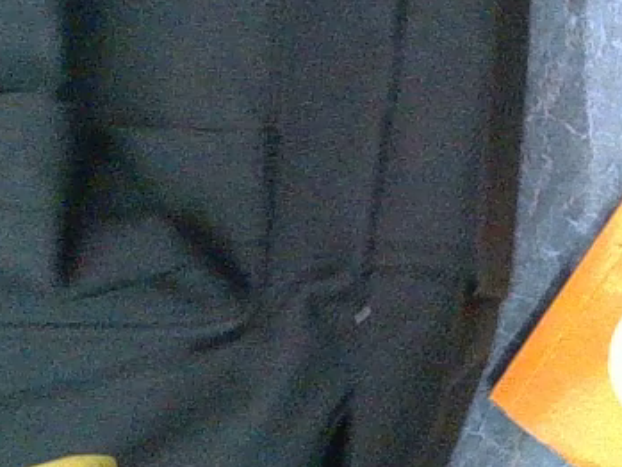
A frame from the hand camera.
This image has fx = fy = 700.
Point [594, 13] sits 22 cm from the camera.
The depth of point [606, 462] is 21 cm.
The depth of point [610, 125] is 22 cm.
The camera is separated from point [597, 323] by 21 cm.
